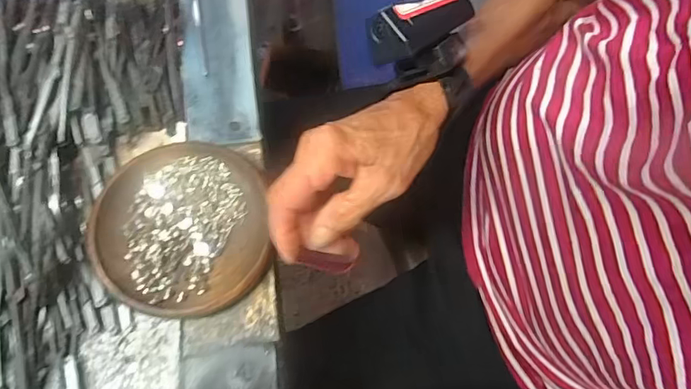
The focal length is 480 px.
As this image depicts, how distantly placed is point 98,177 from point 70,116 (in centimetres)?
4.3

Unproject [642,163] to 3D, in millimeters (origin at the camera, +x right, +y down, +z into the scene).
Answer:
(143, -15, 229)

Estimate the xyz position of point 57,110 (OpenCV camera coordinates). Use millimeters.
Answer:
(-189, -55, 314)

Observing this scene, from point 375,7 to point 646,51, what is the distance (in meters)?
0.84

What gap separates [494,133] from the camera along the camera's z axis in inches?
13.08

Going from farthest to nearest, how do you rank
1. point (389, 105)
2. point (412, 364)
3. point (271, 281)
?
point (412, 364), point (271, 281), point (389, 105)

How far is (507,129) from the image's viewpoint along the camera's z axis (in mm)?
324

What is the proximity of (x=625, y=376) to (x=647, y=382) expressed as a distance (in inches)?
0.66

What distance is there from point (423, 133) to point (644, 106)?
0.363 ft

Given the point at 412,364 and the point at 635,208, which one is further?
the point at 412,364

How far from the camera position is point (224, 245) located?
314mm

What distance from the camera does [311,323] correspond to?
1.583 ft

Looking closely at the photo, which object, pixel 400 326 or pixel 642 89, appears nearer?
pixel 642 89

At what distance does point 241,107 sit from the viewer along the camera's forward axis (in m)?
0.35

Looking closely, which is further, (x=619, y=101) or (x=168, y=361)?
(x=168, y=361)

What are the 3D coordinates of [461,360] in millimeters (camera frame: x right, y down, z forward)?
(108, 154, 445)

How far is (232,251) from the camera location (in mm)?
312

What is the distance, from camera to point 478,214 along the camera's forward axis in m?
0.38

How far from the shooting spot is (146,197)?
0.32 meters

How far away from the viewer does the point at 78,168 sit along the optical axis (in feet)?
1.10

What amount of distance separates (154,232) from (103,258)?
34 millimetres

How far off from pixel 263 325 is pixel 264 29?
3.252ft

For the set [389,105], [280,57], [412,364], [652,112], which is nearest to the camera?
[652,112]
